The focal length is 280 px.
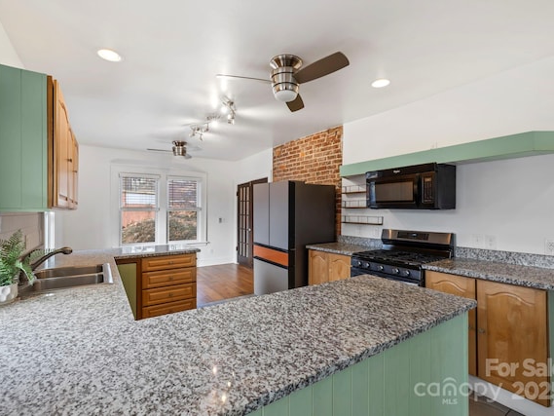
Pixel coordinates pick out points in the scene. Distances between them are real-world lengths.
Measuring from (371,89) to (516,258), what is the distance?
1.90 metres

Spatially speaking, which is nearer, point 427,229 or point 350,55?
point 350,55

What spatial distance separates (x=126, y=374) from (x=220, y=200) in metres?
5.92

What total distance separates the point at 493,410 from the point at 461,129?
2.26m

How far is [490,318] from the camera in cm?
199

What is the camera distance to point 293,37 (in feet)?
6.06

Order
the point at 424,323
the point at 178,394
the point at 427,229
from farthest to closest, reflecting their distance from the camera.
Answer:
the point at 427,229
the point at 424,323
the point at 178,394

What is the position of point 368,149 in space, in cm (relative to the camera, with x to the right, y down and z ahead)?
(114, -73, 350)

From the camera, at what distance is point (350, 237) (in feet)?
12.1

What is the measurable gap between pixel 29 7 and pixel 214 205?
5017 mm

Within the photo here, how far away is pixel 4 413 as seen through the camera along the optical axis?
0.57 m

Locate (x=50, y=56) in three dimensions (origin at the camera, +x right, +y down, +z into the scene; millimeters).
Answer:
(-1677, -1123, 2051)

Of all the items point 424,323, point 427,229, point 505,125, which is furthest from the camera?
point 427,229

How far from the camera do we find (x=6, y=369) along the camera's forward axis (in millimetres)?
743

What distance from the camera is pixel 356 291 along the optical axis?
143 centimetres

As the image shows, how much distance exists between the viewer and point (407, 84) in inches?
100

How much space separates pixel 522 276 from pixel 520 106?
1.37 m

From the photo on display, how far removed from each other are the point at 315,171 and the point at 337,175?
46cm

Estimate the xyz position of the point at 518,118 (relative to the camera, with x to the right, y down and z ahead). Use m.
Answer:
(1.96, -0.73, 2.29)

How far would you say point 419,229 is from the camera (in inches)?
118

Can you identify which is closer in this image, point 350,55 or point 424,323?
point 424,323

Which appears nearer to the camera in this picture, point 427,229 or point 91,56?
point 91,56

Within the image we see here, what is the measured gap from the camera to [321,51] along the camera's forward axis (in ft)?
6.58
